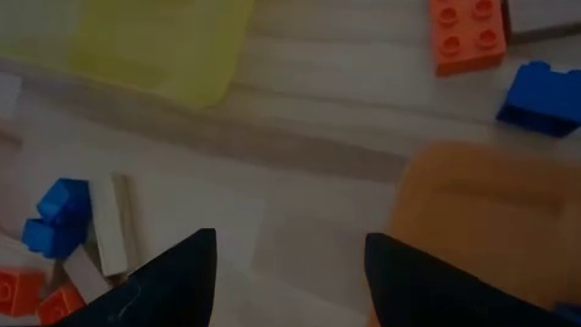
1. If you slide a card upward over the picture from the bottom, which of the small orange brick at (16, 286) or the small blue block at (551, 97) disappears later?
The small blue block.
2. If you removed whichever of the small blue block at (551, 97) or the blue brick at (51, 240) is further right in the image, which would remain?
The blue brick.
3. If this photo were mirrored by mistake, on which side of the small blue block at (551, 97) would the small orange brick at (16, 286) appear, left or right?
Right.
4. To push the small orange brick at (16, 286) off the nearer of the photo's left and right edges, which side of it do I poke, right or left?
Right.
5. Using a heat-style depth colormap where near is light and far is dark, would the small blue block at (551, 97) or the small orange brick at (16, 286) be the darker patch? Answer the small blue block at (551, 97) or the small orange brick at (16, 286).
The small orange brick.
6. If the image is split into two equal columns numbered 0 and 1 from the right, which holds the blue brick at (51, 240), column 0 or column 1?
Column 1.
